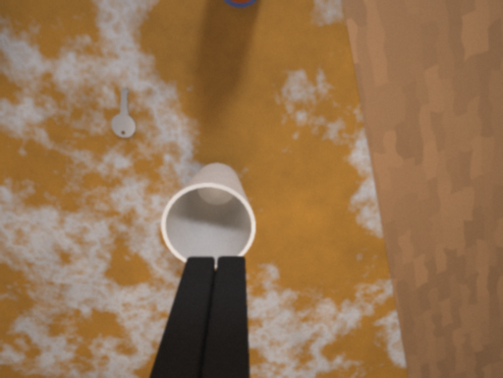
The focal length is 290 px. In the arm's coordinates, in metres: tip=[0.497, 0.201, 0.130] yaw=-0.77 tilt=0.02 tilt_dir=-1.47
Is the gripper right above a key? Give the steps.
Key: at (124, 118)
Spot straight below the gripper: (225, 181)
Gap right in the image ≈ -0.103 m
Gap up in the image ≈ 0.045 m
Image right, in the arm's axes = (cos(yaw), sin(yaw)) = (cos(-0.77), sin(-0.77)) = (0.718, -0.696)
Image up, in the arm's axes = (-sin(yaw), cos(yaw)) = (0.696, 0.718)
Move = gap right × image right + gap up × image up = -0.103 × (0.718, -0.696) + 0.045 × (0.696, 0.718) = (-0.043, 0.104) m
Goal = tip + move = (0.497, 0.201) + (-0.043, 0.104) = (0.454, 0.305) m
Length of the move = √((-0.043)² + 0.104²) = 0.113 m
Lined up (within 0.02 m)? 0.113 ≥ 0.02, so no
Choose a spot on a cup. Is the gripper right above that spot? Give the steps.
Cup: at (209, 216)
Spot straight below the gripper: (225, 181)
Gap right in the image ≈ -0.018 m
Gap up in the image ≈ -0.050 m
Image right, in the arm's axes = (cos(yaw), sin(yaw)) = (cos(-0.77), sin(-0.77)) = (0.718, -0.696)
Image up, in the arm's axes = (-sin(yaw), cos(yaw)) = (0.696, 0.718)
Move = gap right × image right + gap up × image up = -0.018 × (0.718, -0.696) + (-0.050) × (0.696, 0.718) = (-0.048, -0.023) m
Goal = tip + move = (0.497, 0.201) + (-0.048, -0.023) = (0.449, 0.178) m
Length of the move = √((-0.048)² + (-0.023)²) = 0.053 m
Lined up (within 0.02 m)? 0.053 ≥ 0.02, so no
